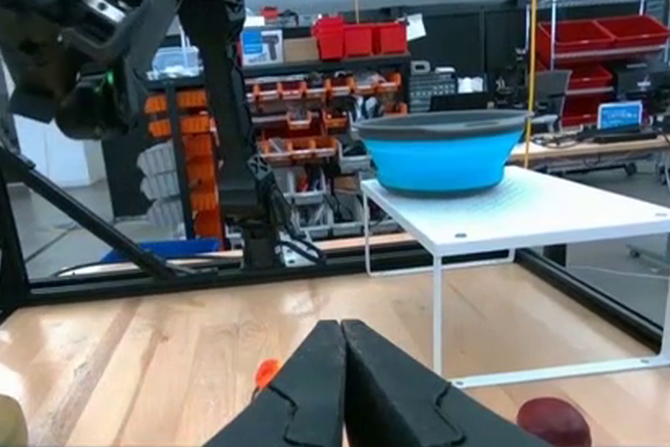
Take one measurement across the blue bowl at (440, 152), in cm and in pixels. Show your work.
Physical size ~ 14.3 cm
Opposite edges: (372, 156), (510, 149)
Size in the image = sqrt((510 - 372)**2 + (156 - 149)**2) = 138 px
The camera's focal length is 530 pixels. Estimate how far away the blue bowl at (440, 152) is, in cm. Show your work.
Depth = focal length * physical size / size in the image = 530 * 14.3 / 138 = 54.9 cm
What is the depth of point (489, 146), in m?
0.529
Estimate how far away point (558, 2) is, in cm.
447.6
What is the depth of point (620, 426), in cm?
39.4
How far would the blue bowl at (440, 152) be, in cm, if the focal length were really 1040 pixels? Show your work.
Depth = focal length * physical size / size in the image = 1040 * 14.3 / 138 = 107.8 cm
